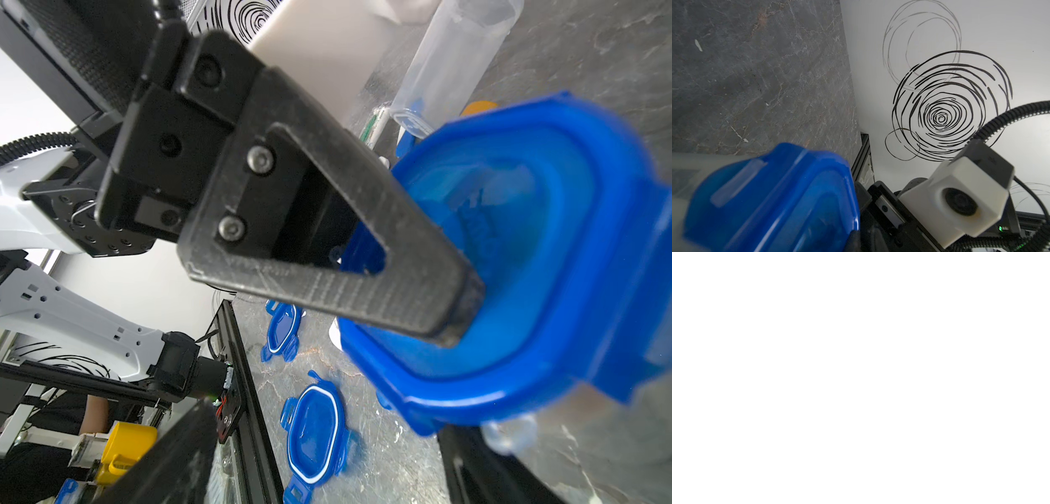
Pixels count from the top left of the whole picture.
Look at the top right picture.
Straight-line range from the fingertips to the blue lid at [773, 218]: 0.050 meters.
